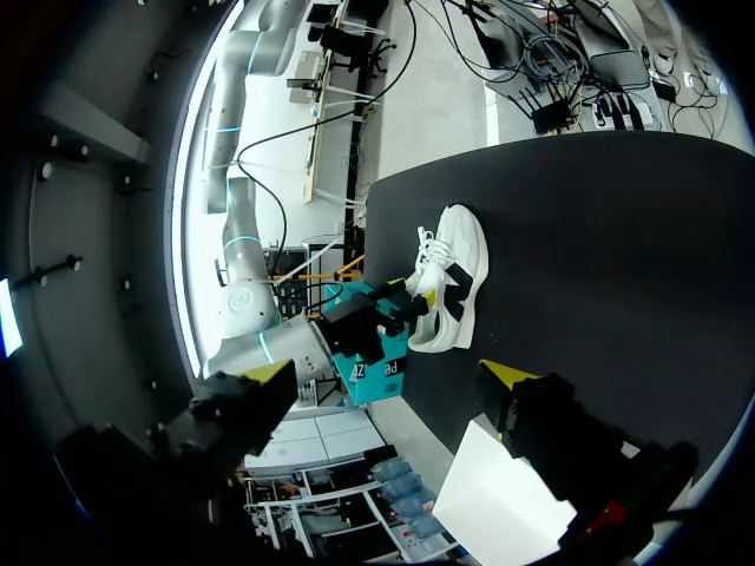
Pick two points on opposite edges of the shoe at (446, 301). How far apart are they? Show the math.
Physical size ≈ 27.0 cm
Edge pixels: (435, 352), (468, 210)
Size in pixels = √((468 − 435)² + (352 − 210)²) = 146 px
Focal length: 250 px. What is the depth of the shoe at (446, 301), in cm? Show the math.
Distance from the camera = focal length × physical size / size in pixels = 250 × 27.0 / 146 = 46.2 cm
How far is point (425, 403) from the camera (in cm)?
62.3
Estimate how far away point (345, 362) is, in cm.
90.7
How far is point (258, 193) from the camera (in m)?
2.90
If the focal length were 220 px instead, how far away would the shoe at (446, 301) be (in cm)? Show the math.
Distance from the camera = focal length × physical size / size in pixels = 220 × 27.0 / 146 = 40.7 cm
